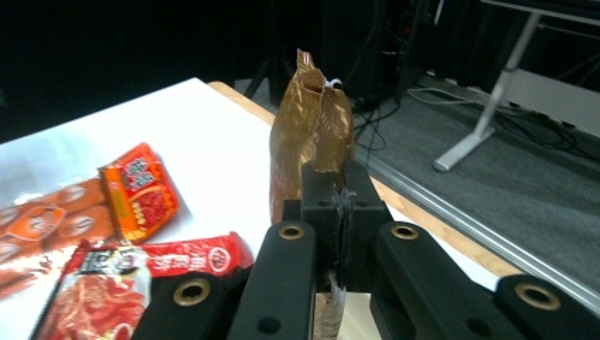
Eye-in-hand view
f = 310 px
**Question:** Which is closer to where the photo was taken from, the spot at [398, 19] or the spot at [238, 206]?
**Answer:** the spot at [238, 206]

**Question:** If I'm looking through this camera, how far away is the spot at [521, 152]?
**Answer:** 150.3 centimetres

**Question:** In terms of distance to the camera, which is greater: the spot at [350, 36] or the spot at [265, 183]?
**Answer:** the spot at [350, 36]

